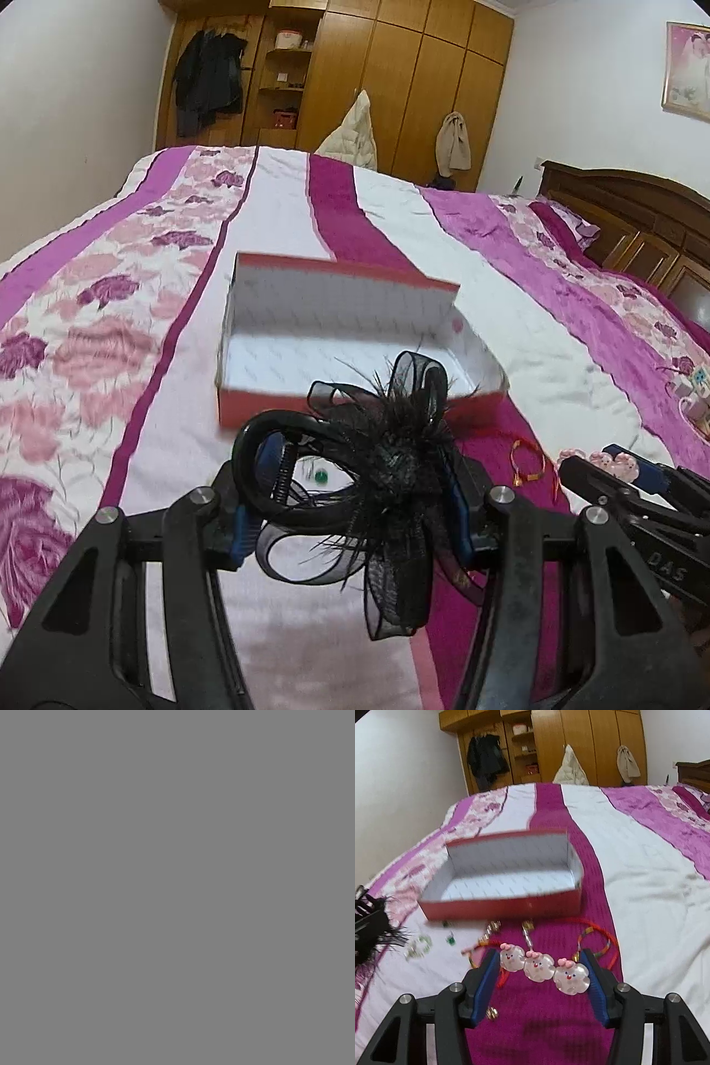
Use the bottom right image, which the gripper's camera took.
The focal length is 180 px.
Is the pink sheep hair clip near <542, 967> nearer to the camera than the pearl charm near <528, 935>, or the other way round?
The pink sheep hair clip.

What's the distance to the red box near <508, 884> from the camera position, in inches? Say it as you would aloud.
Fourteen inches.

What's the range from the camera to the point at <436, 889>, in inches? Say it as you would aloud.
Thirteen inches.

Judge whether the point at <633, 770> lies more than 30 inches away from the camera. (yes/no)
Yes.

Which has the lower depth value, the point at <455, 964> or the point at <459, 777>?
The point at <455, 964>.

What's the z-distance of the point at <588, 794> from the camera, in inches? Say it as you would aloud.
Forty-one inches.

